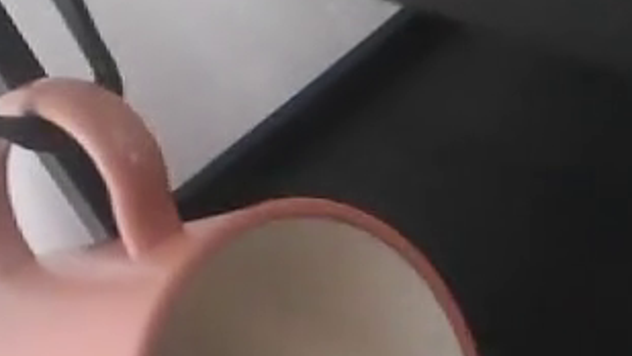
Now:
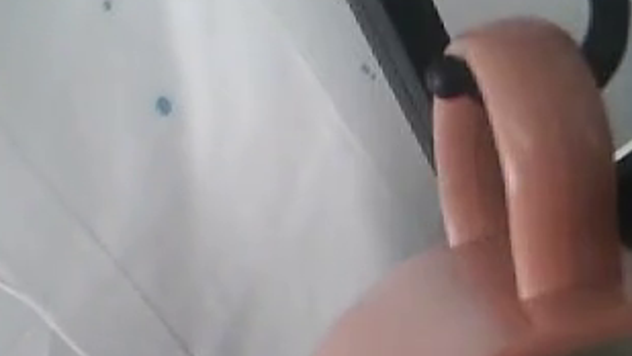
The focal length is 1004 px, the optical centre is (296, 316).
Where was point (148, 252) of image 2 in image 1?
out of view
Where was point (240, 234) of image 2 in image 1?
out of view
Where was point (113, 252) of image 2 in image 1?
out of view
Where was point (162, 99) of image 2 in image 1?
out of view
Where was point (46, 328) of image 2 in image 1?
out of view
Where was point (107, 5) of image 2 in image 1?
out of view
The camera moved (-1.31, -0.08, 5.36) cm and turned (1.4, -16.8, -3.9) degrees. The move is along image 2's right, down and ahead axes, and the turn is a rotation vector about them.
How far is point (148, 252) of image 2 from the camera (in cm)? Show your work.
Match in image 1: out of view, so can't triangulate
Estimated depth ~ 68.9 cm
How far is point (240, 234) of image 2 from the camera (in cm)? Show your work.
Match in image 1: out of view, so can't triangulate
Estimated depth ~ 71.4 cm
